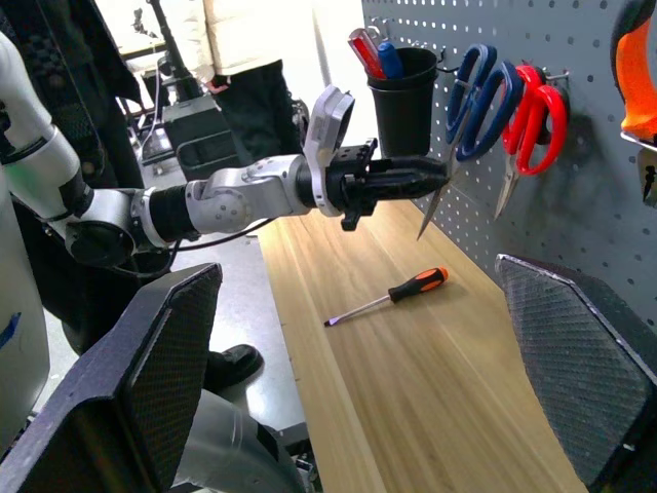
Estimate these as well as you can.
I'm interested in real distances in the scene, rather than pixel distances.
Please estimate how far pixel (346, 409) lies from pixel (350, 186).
Close to 0.232 meters.

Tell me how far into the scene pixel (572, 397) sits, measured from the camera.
Somewhere near 0.074 meters.

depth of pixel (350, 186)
Pixel (350, 186) sits about 0.385 meters away.

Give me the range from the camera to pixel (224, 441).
0.487 meters, roughly.

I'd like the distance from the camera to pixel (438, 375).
0.436 meters, roughly.

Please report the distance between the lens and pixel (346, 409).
Around 0.426 meters.

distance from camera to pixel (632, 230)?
About 0.317 meters.

